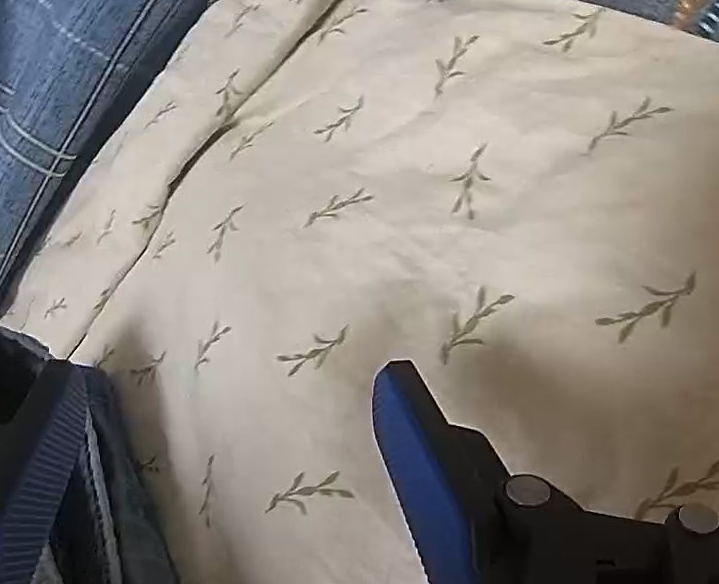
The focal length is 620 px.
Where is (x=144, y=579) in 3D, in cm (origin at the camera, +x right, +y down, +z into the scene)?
(-6.8, 10.2, 18.6)

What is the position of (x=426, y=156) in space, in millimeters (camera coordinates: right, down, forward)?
(23, -45, 205)

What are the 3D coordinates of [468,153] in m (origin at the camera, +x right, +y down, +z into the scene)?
(0.036, -0.043, 0.193)

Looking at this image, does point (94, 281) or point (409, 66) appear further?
point (94, 281)

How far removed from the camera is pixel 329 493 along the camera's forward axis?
17.1cm

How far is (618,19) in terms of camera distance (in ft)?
0.560

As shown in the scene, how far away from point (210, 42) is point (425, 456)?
274 millimetres

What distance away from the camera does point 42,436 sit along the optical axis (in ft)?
0.287

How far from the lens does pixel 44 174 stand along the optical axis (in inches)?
13.89

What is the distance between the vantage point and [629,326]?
14.1 cm

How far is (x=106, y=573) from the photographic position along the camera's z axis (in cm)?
17.3

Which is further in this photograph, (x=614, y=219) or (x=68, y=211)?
(x=68, y=211)

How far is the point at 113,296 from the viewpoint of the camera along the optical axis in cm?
30.3

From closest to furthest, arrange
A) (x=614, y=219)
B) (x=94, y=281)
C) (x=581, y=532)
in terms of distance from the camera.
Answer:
(x=581, y=532) < (x=614, y=219) < (x=94, y=281)

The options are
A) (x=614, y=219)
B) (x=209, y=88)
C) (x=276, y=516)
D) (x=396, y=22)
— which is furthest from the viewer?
(x=209, y=88)

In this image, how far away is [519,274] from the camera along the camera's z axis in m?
0.166

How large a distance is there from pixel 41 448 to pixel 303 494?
10.1cm

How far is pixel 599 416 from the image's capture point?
0.453ft

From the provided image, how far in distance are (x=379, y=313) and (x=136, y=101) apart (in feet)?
0.835

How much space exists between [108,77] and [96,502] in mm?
262

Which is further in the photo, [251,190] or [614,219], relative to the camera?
[251,190]

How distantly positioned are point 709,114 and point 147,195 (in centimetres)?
25.7

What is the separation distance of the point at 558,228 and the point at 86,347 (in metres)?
0.253
